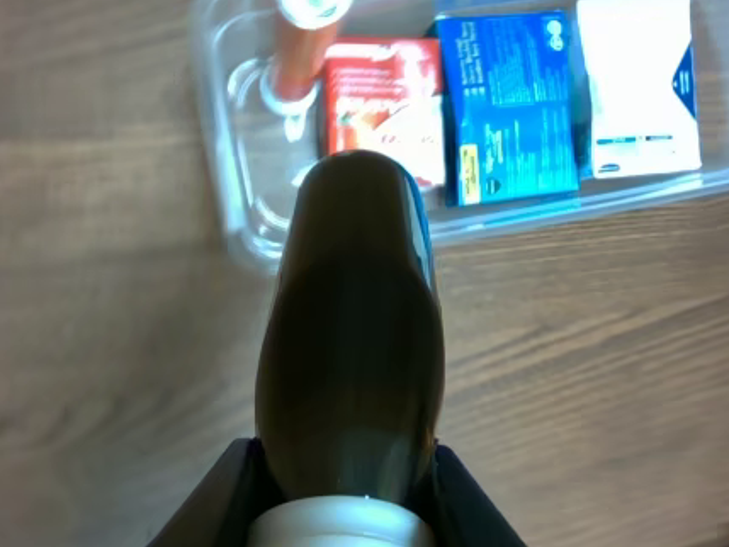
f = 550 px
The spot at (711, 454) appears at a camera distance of 43.6 centimetres.
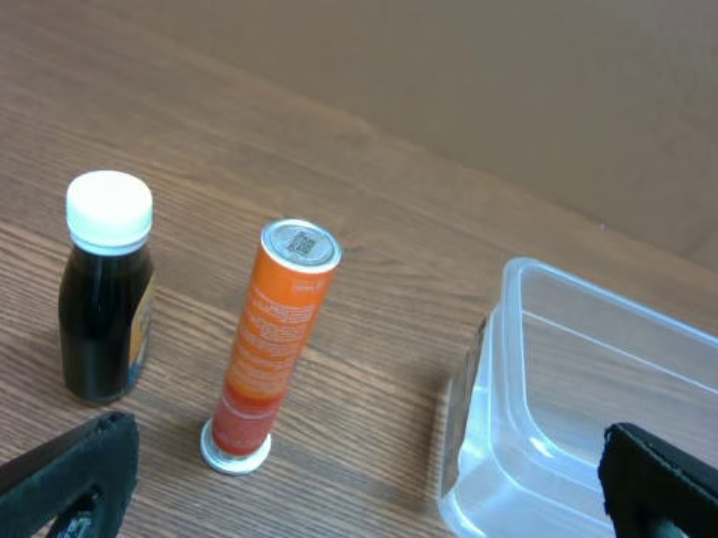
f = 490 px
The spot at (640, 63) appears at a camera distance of 50.5 centimetres.
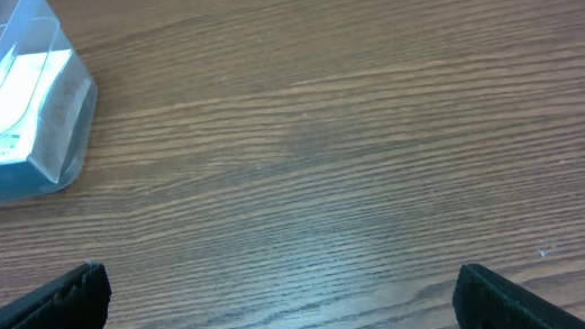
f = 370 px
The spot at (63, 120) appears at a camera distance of 25.2 centimetres.
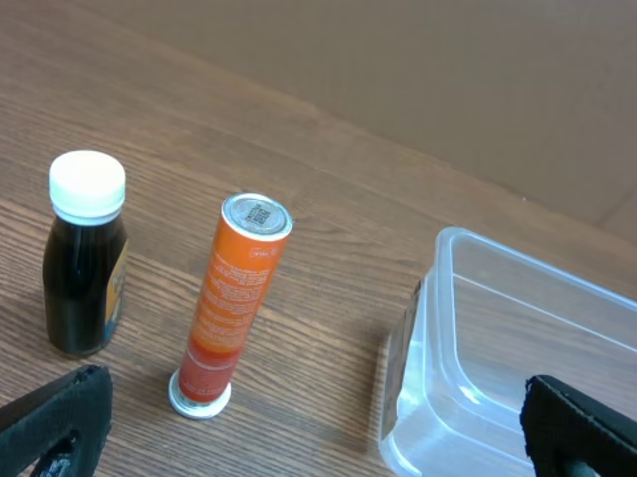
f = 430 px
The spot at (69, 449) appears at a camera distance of 8.2 centimetres.
